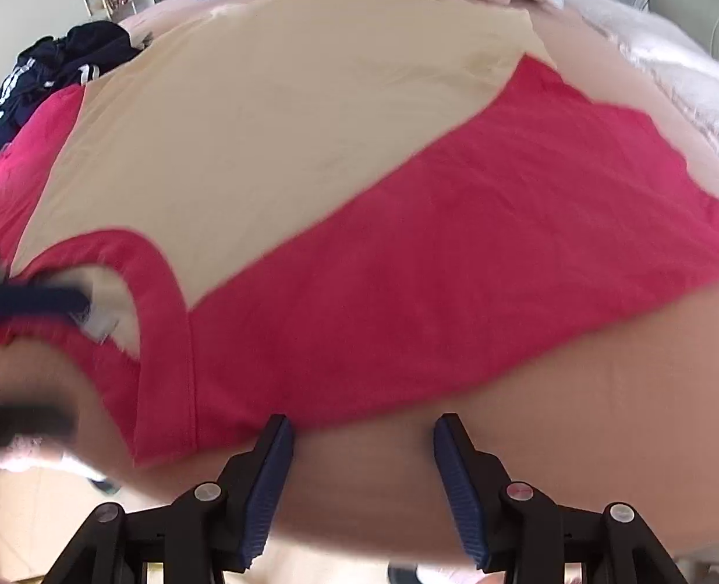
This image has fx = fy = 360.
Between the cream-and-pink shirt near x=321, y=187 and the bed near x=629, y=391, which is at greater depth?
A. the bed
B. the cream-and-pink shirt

B

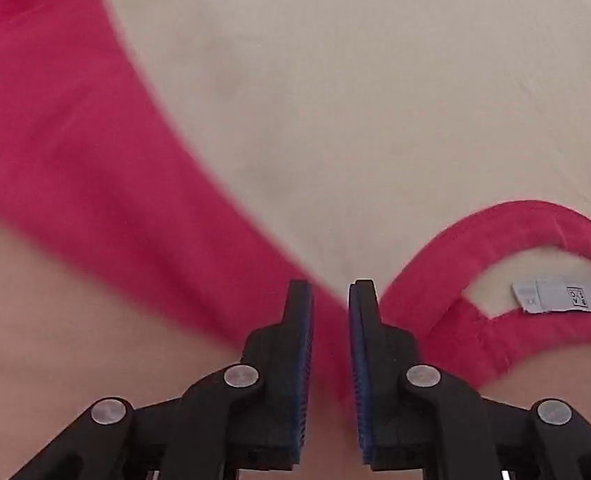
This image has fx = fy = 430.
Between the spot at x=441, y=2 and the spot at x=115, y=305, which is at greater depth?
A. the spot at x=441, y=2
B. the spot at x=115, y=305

A

